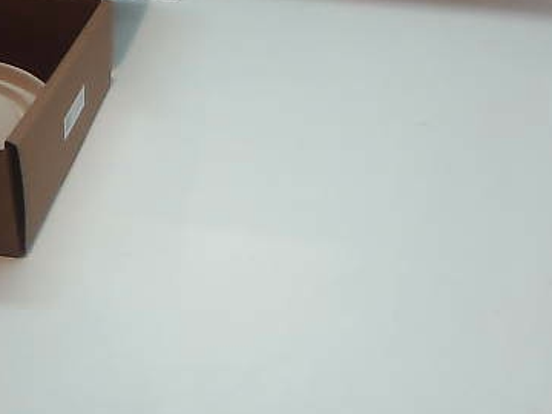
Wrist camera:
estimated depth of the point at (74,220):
34.8 cm
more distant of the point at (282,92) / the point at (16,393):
the point at (282,92)
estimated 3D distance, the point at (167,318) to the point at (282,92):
23.3 cm
